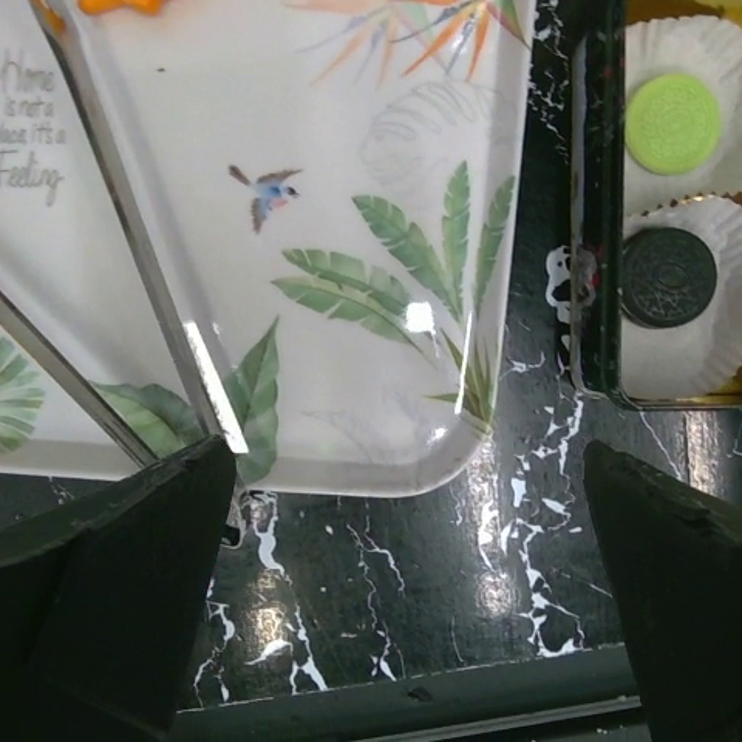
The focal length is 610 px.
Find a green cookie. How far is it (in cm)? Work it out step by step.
Pixel: (673, 122)
Edge pixels: (673, 73), (673, 175)
Apparent size = 175 - 73 = 102 px
Actual size ≈ 4.5 cm
Distance from the camera = focal length * actual size / apparent size = 610 * 4.5 / 102 = 26.9 cm
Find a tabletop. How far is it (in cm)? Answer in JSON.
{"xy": [387, 603], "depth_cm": 29.4}
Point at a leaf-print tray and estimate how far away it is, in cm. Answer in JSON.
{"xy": [340, 387], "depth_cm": 27.8}
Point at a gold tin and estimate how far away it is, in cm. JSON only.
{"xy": [591, 309], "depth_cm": 26.0}
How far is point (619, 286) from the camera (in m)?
0.234
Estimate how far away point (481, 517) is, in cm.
29.4
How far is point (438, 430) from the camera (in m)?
0.284
